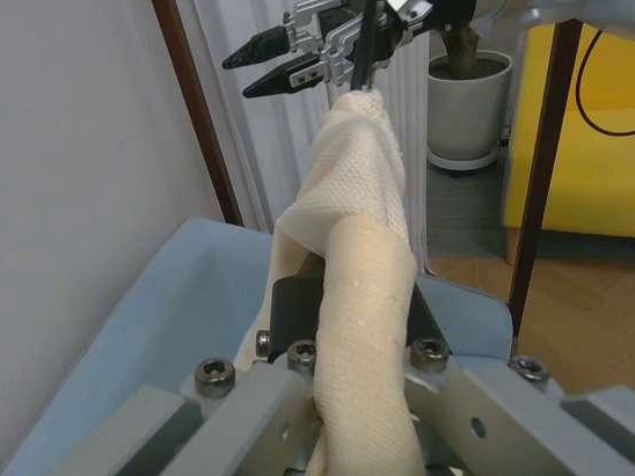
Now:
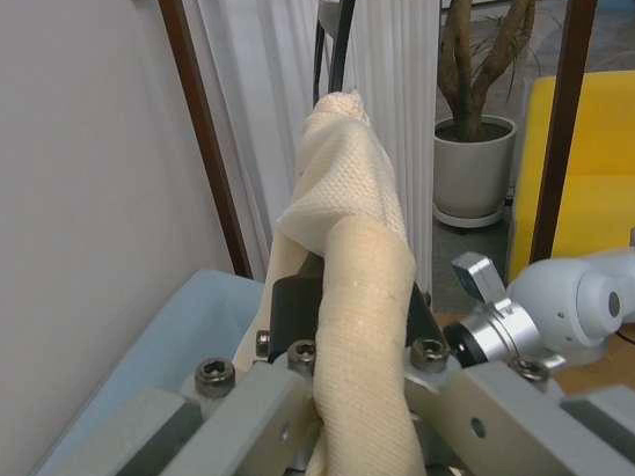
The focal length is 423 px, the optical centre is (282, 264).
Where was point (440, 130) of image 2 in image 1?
[434, 68]
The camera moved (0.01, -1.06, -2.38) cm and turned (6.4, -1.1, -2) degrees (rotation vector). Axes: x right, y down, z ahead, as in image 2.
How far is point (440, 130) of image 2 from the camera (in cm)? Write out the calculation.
In image 1: (434, 68)
Lens distortion: small
Corrected for the turn = (434, 68) rotated by (-6.4, 1.1, 2) degrees = (442, 127)
Disparity in y = 127 − 130 = -3 px, too small to triangulate
Estimated depth ≈ 200.0 cm
